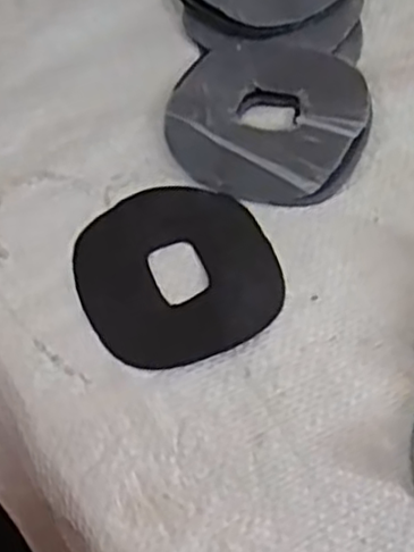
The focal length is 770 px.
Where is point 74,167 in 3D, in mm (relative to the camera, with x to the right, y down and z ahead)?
(-55, -44, 342)

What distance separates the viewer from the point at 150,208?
0.33 metres

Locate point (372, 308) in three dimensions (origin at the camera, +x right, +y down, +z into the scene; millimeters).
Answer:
(65, 13, 301)

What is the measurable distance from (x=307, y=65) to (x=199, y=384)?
160 millimetres

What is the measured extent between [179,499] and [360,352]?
8.7 centimetres

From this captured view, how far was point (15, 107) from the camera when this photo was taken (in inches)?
14.46

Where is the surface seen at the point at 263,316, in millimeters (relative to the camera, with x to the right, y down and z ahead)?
(22, 16, 299)

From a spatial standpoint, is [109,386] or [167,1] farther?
[167,1]

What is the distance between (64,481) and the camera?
0.895 feet

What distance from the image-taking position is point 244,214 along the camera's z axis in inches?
13.02

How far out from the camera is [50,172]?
34.2cm

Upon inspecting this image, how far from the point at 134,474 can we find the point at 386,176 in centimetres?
16.5

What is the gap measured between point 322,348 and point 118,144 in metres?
0.13

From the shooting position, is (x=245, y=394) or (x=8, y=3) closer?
(x=245, y=394)

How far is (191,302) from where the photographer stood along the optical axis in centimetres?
30.3

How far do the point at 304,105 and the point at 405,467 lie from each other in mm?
164

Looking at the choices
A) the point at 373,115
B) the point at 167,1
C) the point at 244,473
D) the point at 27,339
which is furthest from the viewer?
the point at 167,1

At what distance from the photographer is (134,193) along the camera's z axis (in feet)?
1.10

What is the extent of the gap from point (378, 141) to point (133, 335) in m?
0.14

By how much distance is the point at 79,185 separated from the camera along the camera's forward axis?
33.7 centimetres

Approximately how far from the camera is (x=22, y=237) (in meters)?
0.33

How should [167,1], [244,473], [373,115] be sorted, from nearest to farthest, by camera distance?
[244,473], [373,115], [167,1]

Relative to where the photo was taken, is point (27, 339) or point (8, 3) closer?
point (27, 339)
